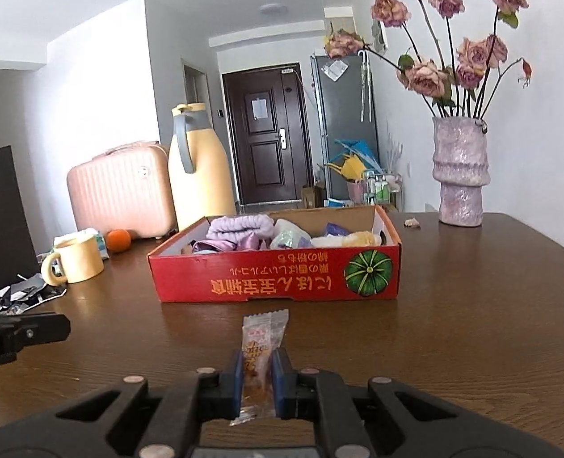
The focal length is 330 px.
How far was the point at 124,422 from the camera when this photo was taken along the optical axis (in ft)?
0.21

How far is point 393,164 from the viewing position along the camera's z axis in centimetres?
249.0

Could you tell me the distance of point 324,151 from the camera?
3.29 m

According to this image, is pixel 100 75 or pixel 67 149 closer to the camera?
pixel 100 75

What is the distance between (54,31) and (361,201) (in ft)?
12.02

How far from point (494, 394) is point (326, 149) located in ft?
10.51

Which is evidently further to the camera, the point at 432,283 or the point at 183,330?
the point at 432,283

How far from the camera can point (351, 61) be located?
293.3 centimetres

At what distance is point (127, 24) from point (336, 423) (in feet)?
11.79

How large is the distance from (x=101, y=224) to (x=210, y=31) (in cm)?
431.9

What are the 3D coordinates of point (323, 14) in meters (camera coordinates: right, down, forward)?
(0.597, -2.893, 3.772)

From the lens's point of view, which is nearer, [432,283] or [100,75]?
[432,283]

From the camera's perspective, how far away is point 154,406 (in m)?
0.08

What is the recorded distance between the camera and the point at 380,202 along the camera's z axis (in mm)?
2159

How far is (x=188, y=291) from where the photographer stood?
43.0 cm

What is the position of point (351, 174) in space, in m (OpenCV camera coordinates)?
(0.613, -0.486, 2.864)

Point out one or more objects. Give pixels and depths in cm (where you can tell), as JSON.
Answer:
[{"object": "lilac folded cloth", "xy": [239, 225], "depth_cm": 53.5}, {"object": "snack packet", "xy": [261, 349]}]

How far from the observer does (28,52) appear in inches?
96.16
